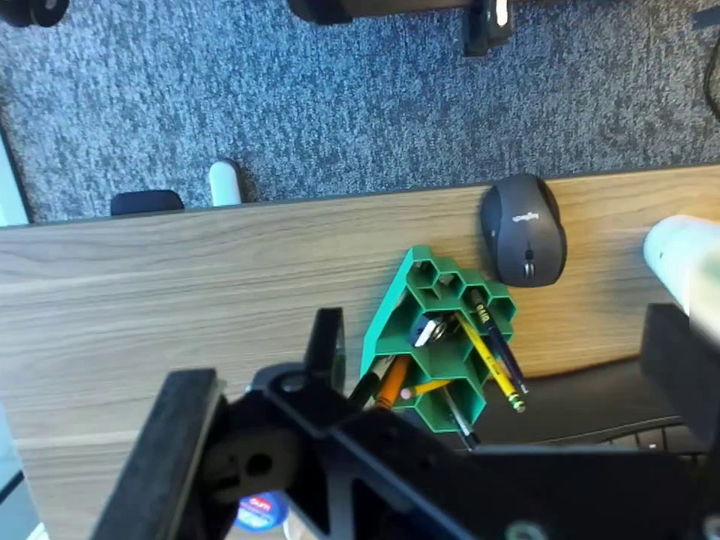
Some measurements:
Q: what depth is the point at (418, 391) at
In m, please. Leave out the unit.
A: 0.438
Q: Is the point at (263, 430) or is the point at (543, 471) the farther one from the camera?
A: point at (263, 430)
Q: Which is closest to the camera between the point at (13, 155) and the point at (299, 247)?
A: point at (299, 247)
Q: Find the real distance, not the image one, between the point at (13, 155) and the point at (70, 342). In m, please. Leave out the unit.
A: 0.923
Q: What distance separates the point at (70, 342) from the camera in m? Leave out the unit.
A: 0.569
Q: What's the distance between the point at (543, 471) and the point at (446, 328) in m? Leave out the unit.
A: 0.392
